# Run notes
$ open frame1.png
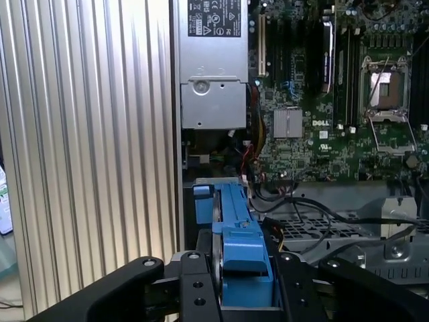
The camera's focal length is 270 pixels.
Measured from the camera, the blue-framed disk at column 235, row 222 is 15.4 centimetres away.
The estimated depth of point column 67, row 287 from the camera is 44.0 centimetres.
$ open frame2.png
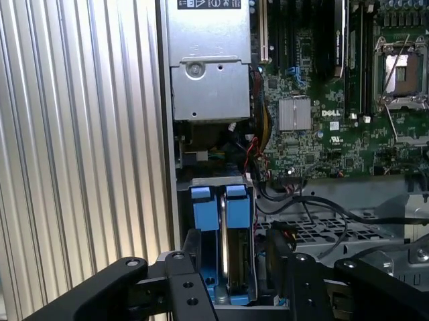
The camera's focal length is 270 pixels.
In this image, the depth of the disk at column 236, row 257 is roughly 24.9 centimetres.
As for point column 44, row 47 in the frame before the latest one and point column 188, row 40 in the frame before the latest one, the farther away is point column 44, row 47 in the frame before the latest one.
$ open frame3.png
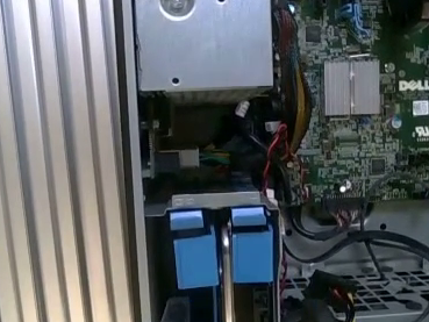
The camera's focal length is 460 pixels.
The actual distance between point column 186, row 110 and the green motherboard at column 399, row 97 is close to 17.1 centimetres.
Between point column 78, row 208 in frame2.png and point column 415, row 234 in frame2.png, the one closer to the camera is point column 415, row 234 in frame2.png.
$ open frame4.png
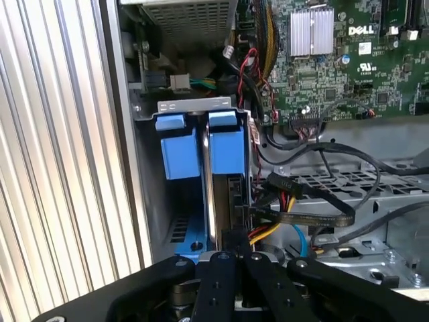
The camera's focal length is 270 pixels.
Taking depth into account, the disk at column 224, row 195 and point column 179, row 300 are 9.0 centimetres apart.
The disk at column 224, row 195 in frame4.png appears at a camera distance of 18.0 centimetres.
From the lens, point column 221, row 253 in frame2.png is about 25.6 centimetres away.
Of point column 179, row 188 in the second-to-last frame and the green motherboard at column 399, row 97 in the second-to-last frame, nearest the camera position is point column 179, row 188 in the second-to-last frame.
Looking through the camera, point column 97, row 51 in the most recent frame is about 30.4 centimetres away.
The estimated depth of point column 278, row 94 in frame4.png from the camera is 29.2 centimetres.
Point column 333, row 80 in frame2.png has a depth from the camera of 31.3 centimetres.
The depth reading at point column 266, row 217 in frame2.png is 39.2 centimetres.
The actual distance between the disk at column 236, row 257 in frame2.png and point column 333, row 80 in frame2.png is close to 23.2 centimetres.
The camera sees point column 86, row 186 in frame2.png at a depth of 38.3 centimetres.
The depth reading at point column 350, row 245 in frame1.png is 32.3 centimetres.
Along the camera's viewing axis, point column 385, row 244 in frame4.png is 24.5 centimetres out.
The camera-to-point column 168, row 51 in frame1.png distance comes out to 41.0 centimetres.
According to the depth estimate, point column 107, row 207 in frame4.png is 35.0 centimetres from the camera.
